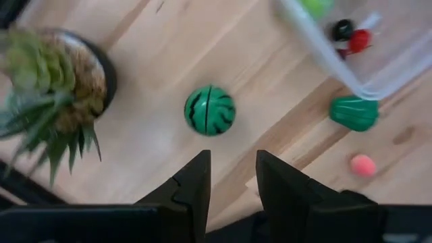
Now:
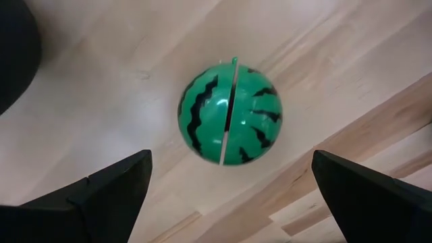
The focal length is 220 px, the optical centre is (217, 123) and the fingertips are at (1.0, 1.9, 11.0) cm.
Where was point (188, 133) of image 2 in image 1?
[189, 118]
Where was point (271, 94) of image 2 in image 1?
[227, 98]
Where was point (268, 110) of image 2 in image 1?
[226, 105]
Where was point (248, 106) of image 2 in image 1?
[215, 104]
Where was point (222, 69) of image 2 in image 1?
[204, 88]
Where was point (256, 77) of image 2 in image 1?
[219, 91]
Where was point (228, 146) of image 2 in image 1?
[208, 123]
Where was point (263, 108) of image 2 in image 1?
[225, 104]
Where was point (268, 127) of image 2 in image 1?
[228, 113]
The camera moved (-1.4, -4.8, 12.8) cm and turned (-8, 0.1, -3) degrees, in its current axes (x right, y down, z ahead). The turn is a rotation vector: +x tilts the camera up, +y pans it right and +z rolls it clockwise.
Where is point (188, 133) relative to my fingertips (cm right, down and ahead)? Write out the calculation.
Same point in image 1: (189, 118)
Lens distortion: small
With the camera's turn undone = (189, 118) rotated by (8, -0.1, 3) degrees = (189, 85)
Shift in y = 85 - 133 = -48 px
Pixels from centre = 85 - 123 = -38 px
Depth = (focal length · move down - pixels from centre · move ahead) / shift = (220 · (-4.8) - (-38) · 12.8) / (-48) = (-1056 - (-486.4)) / (-48) = -569.6 / (-48) = 11.9 cm
Right of the camera = (x - centre x) · depth / focal length = (188 - 217) · 11.9 / 220 = -1.6 cm
Down from the camera = (y - centre y) · depth / focal length = (133 - 123) · 11.9 / 220 = 0.5 cm
From the fingertips = (right, down, depth) - fingertips = (-1.6, 0.5, 11.9) - (1.0, 1.9, 11.0) = (-2.6, -1.4, 0.9) cm
Between the fingers? maybe
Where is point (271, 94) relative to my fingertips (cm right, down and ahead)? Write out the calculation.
Same point in image 1: (227, 98)
Lens distortion: small
With the camera's turn undone = (227, 98) rotated by (8, -0.1, 3) degrees = (229, 67)
Shift in x = 229 - 271 = -42 px
Pixels from centre = 229 - 217 = 12 px
Depth = (focal length · move right - pixels from centre · move ahead) / shift = (220 · (-1.4) - 12 · 12.8) / (-42) = (-308 - 153.6) / (-42) = -461.6 / (-42) = 11.0 cm
Right of the camera = (x - centre x) · depth / focal length = (271 - 217) · 11.0 / 220 = 2.7 cm
Down from the camera = (y - centre y) · depth / focal length = (94 - 123) · 11.0 / 220 = -1.4 cm
From the fingertips = (right, down, depth) - fingertips = (2.7, -1.4, 11.0) - (1.0, 1.9, 11.0) = (1.7, -3.3, 0.0) cm
Between the fingers? no
